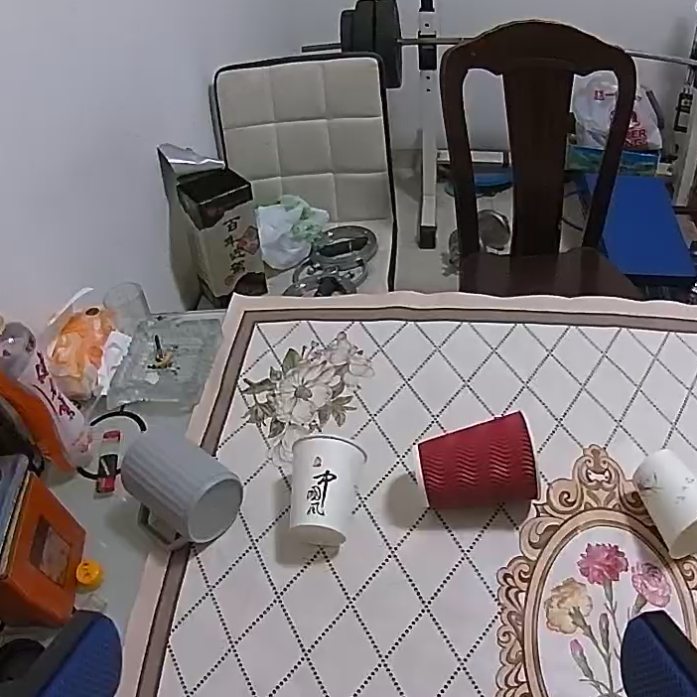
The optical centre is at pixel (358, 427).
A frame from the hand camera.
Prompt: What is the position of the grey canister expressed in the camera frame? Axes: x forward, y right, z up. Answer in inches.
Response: 20.8, -6.3, -2.1

